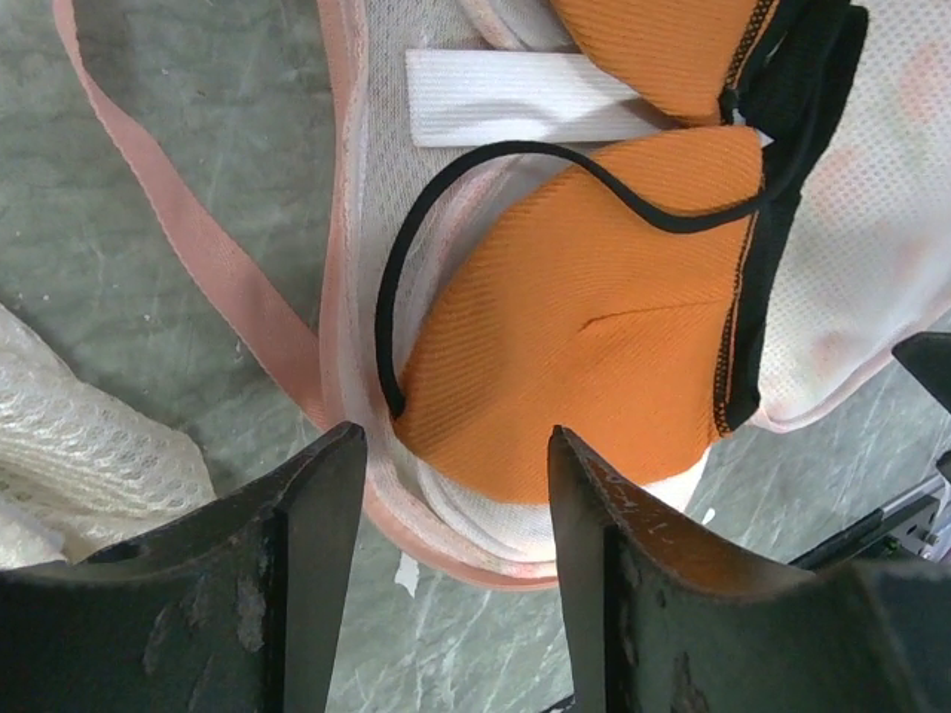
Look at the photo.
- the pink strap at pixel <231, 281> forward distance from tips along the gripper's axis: 3.5cm
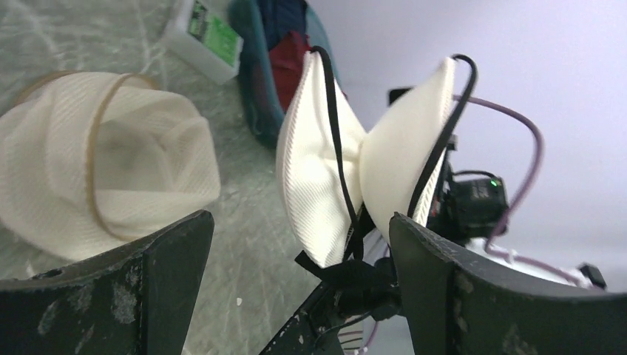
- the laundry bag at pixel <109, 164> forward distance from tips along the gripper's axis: 13.7cm
